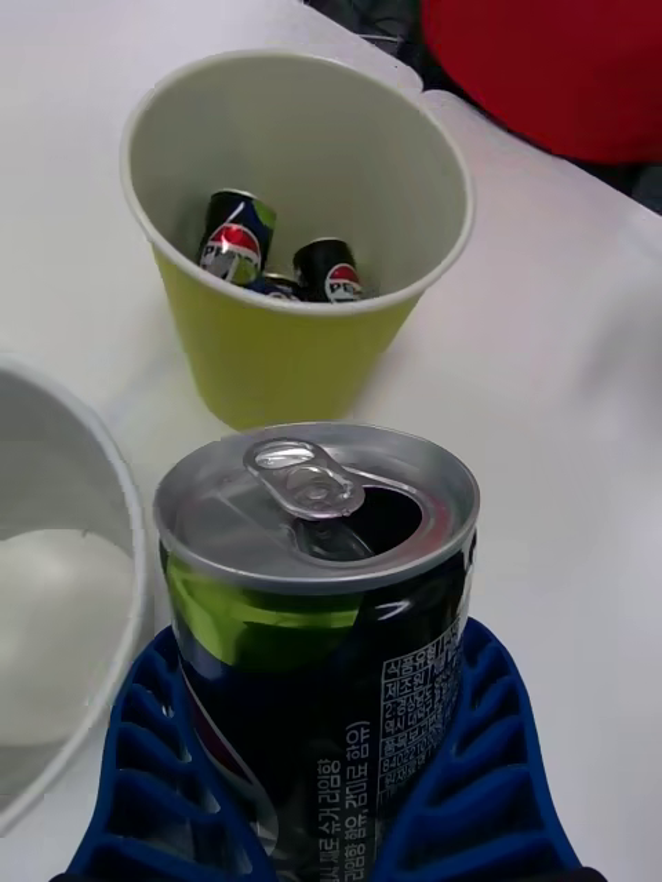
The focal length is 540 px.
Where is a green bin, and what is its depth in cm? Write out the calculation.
Location: (277, 359)
Opposite edges: (249, 52), (367, 377)
Apparent span = √((367 − 249)² + (377 − 52)²) = 346 px
Real span ≈ 22.7 cm
Distance = focal length × real span ÷ apparent span = 540 × 22.7 ÷ 346 = 35.4 cm
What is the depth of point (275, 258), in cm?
46.9
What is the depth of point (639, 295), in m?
0.62
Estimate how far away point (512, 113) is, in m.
0.67
